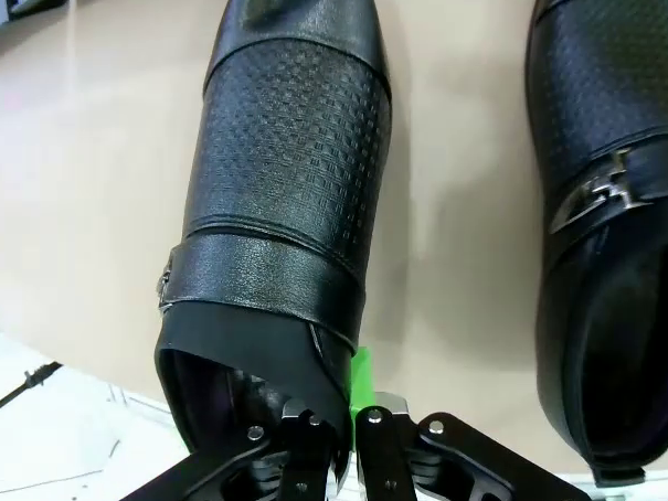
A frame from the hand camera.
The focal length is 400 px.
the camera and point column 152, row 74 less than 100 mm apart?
No.
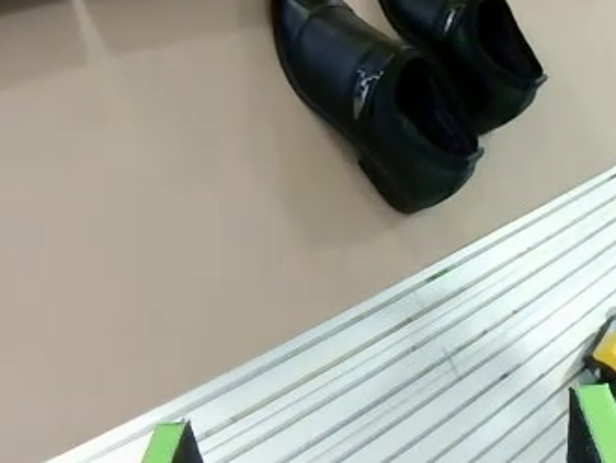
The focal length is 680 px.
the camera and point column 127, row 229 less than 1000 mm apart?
Yes.
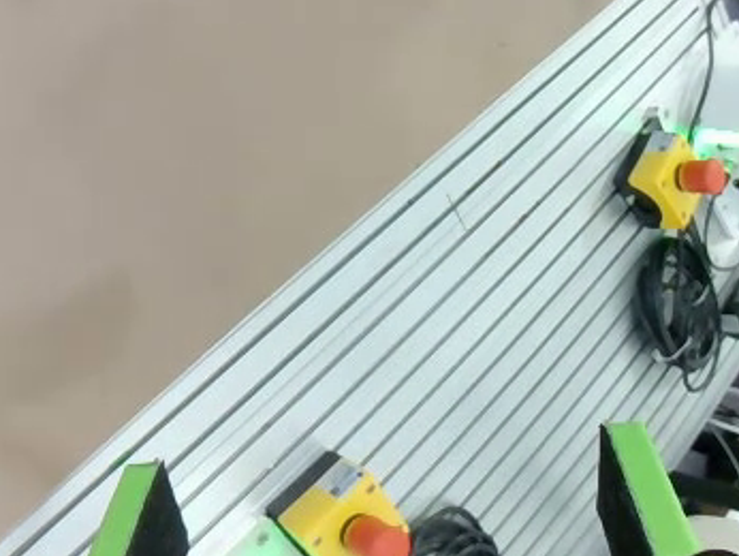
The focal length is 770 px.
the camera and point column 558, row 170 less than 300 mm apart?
No.
